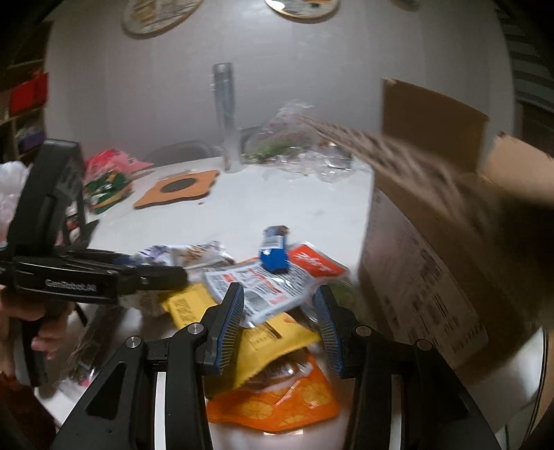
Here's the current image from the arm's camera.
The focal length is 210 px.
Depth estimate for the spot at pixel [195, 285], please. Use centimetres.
That's 15.4 centimeters.

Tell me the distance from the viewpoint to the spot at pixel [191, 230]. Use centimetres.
The camera is 30.7 centimeters from the spot at pixel [191, 230].

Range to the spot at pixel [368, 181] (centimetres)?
Maybe 45.2 centimeters.

